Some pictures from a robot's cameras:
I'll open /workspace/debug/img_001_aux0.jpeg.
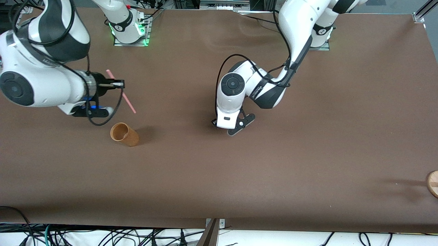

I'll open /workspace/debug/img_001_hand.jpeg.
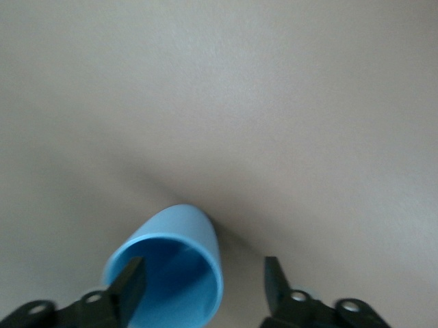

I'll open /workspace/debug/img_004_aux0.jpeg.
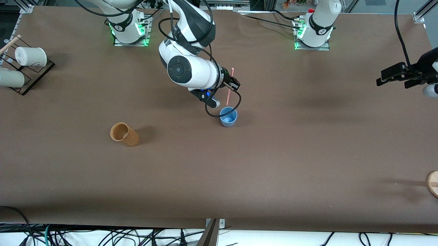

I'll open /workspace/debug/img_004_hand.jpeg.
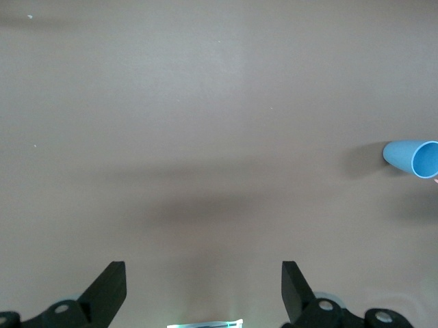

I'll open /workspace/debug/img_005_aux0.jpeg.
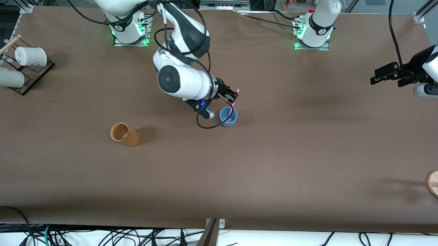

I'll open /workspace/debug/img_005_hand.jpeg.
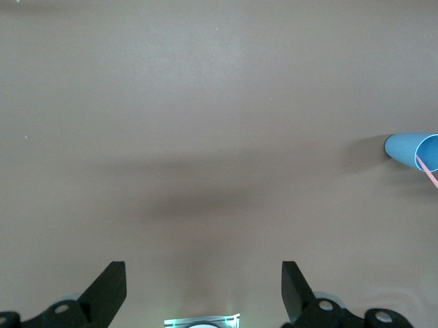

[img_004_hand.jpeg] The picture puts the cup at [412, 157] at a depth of 53 centimetres.
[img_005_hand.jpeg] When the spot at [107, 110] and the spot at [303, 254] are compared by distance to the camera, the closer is the spot at [107, 110].
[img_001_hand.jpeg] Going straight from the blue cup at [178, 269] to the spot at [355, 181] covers 19 centimetres.
